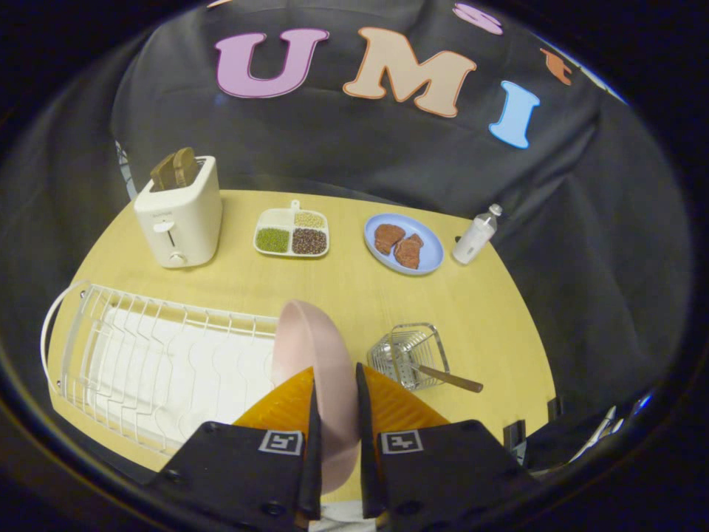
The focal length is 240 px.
From the viewpoint of this shot, is the point near [450, 379] under 0.11 meters away? Answer: No
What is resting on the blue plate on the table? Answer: Two brown, meat-like patties
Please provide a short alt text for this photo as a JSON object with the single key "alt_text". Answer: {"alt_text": "A robotic gripper holds a pink dish above a light wooden table with a toaster, a dish rack, a divided tray, a blue plate and a wire basket."}
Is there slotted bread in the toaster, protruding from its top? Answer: Yes, it is.
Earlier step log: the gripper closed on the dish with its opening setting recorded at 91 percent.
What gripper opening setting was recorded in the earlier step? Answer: 91 percent
